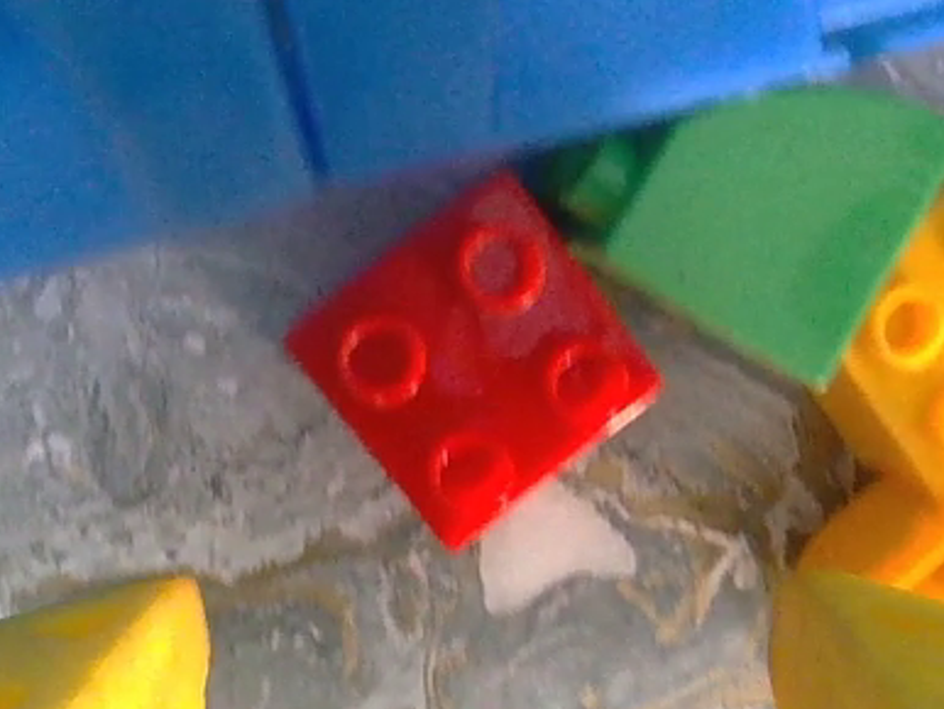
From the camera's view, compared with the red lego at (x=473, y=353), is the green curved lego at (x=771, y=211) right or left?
right

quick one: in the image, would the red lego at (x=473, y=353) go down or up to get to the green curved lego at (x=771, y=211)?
up

